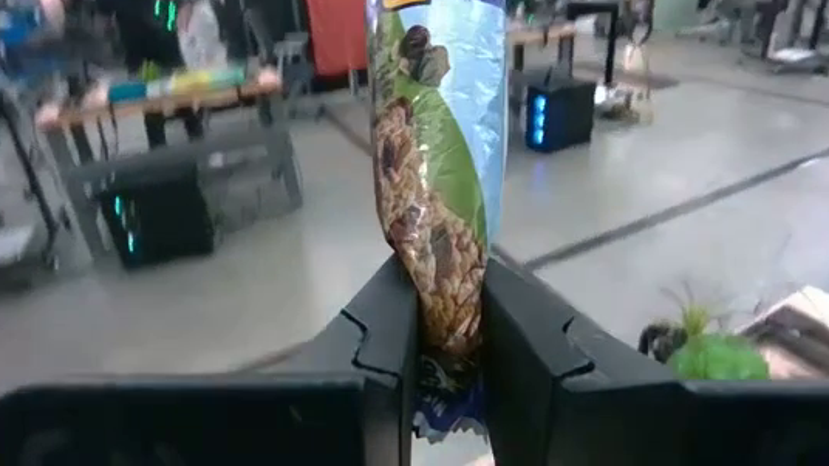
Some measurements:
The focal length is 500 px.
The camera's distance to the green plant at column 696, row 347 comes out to five hundred sixty-nine millimetres.
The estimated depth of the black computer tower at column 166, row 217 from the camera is two thousand six hundred twenty-four millimetres.
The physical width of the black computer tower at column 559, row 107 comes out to five hundred thirty-eight millimetres.
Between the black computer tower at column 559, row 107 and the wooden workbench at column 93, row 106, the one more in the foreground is the wooden workbench.
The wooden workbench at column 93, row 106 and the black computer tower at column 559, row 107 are two thousand nine hundred eighty-seven millimetres apart.
